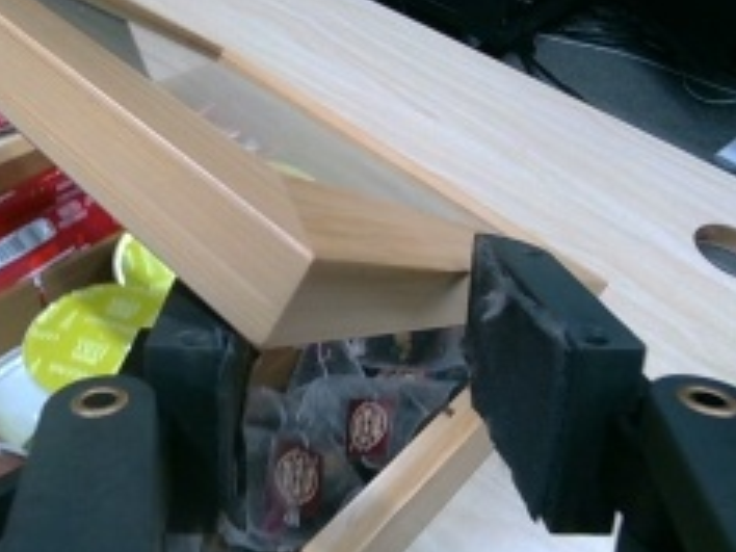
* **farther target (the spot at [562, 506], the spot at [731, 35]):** spot at [731, 35]
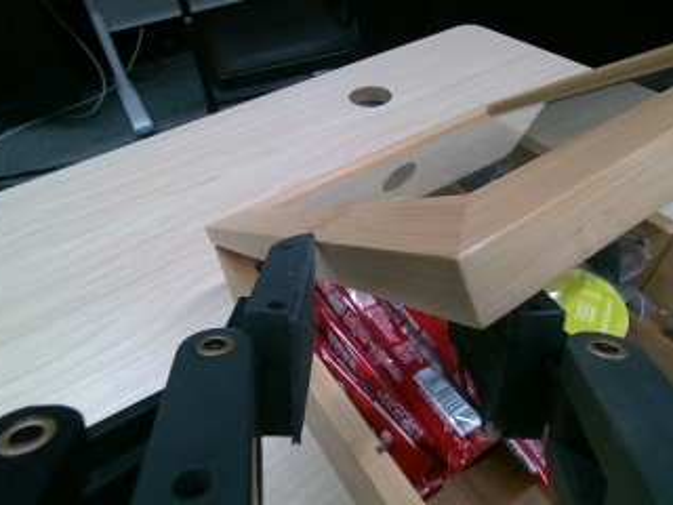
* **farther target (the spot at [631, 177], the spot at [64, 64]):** spot at [64, 64]
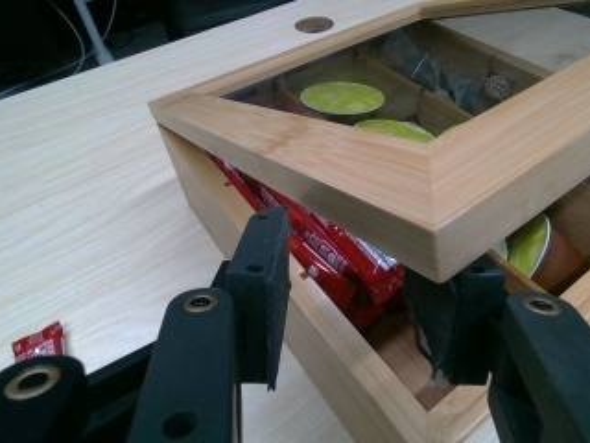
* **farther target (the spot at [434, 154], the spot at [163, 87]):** spot at [163, 87]
